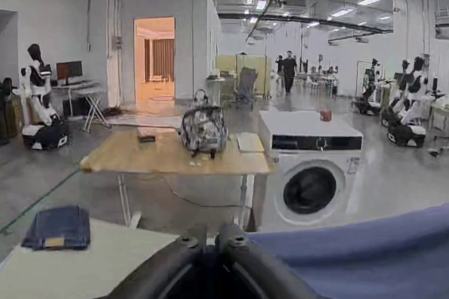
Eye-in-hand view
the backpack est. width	1.0 feet.
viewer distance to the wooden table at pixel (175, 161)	4.0 feet.
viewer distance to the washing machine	4.5 feet.
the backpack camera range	4.2 feet.
